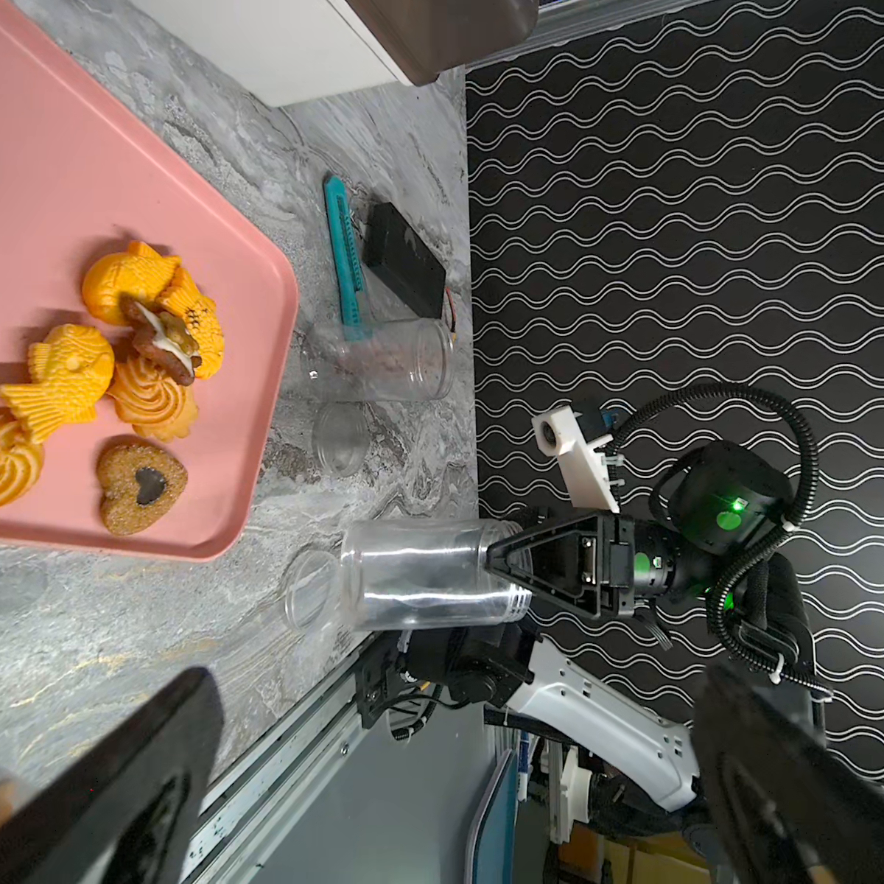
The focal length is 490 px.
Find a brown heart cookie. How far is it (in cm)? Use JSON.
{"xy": [139, 474], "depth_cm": 28.4}
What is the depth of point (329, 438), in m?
0.460
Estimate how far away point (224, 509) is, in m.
0.348
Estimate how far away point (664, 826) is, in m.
0.483
